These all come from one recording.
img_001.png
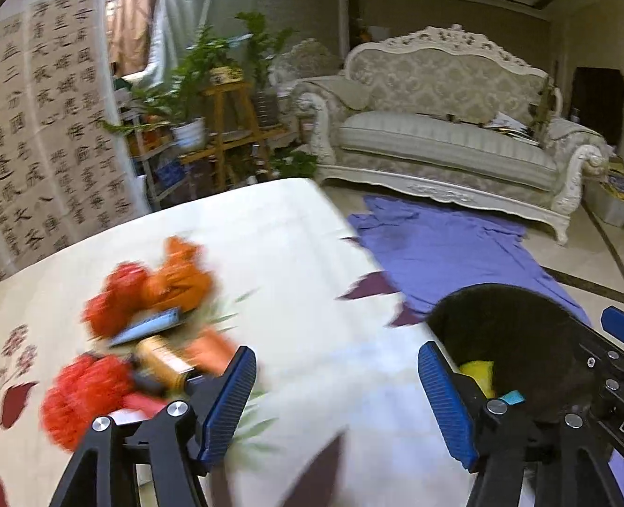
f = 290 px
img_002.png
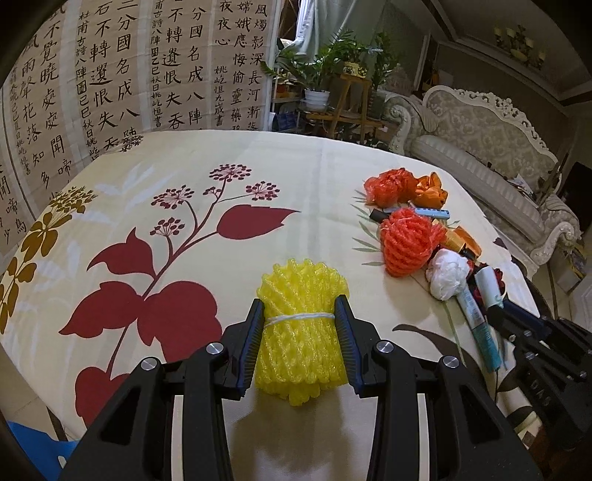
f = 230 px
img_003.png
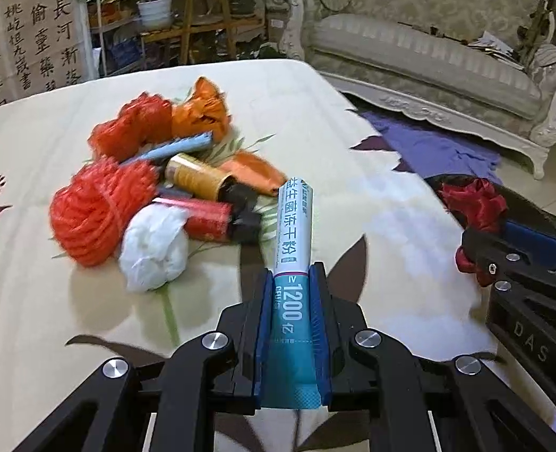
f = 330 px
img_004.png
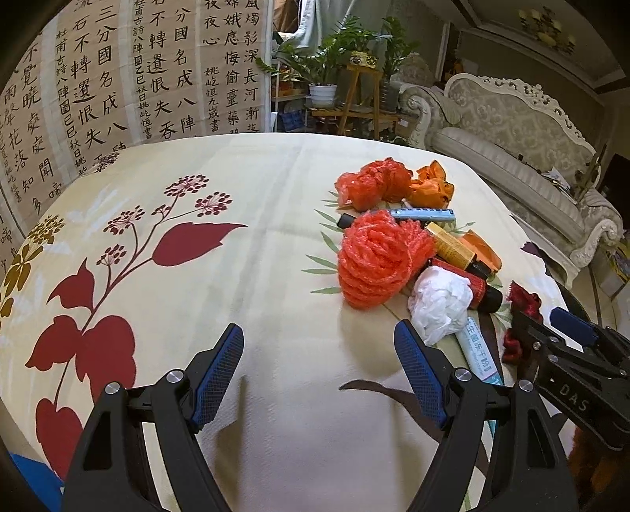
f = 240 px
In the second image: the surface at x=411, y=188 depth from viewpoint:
27 centimeters
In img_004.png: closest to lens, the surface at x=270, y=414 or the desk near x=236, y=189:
the surface at x=270, y=414
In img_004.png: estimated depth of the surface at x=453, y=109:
142 centimeters
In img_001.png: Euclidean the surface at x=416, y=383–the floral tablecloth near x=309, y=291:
11 centimeters
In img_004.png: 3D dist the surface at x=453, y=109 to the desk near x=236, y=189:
204 centimeters
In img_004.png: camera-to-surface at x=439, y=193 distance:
20 centimeters
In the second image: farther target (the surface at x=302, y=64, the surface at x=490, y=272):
the surface at x=302, y=64
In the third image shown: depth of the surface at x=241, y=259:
20 centimeters
